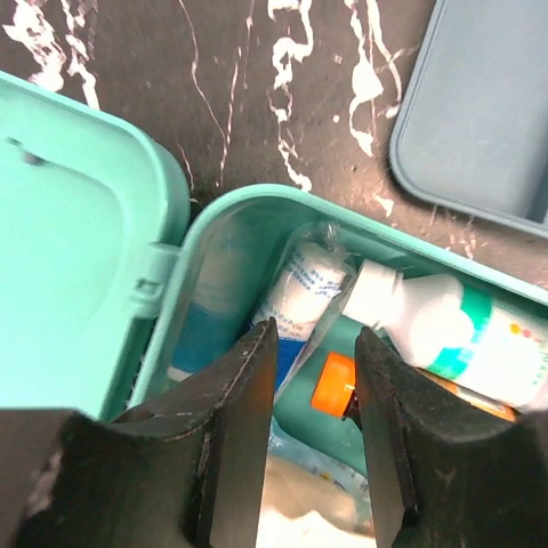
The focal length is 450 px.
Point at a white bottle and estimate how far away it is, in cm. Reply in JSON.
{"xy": [514, 356], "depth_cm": 18.7}
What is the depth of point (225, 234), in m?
0.131
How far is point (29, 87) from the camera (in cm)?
13.2
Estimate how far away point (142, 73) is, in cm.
23.5
